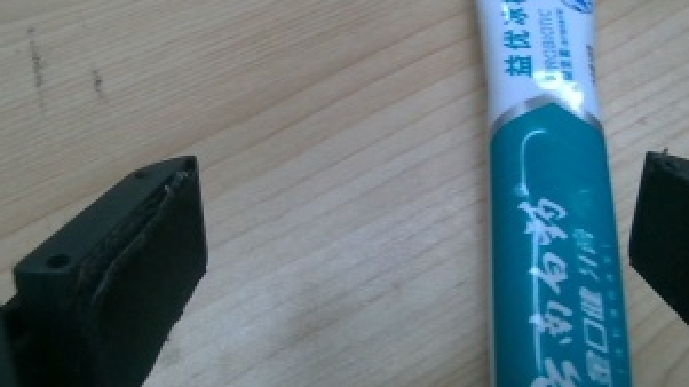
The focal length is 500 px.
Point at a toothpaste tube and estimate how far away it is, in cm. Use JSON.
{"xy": [559, 346], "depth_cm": 11.4}
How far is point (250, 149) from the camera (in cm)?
16.8
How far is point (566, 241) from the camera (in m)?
0.13
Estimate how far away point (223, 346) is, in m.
0.14
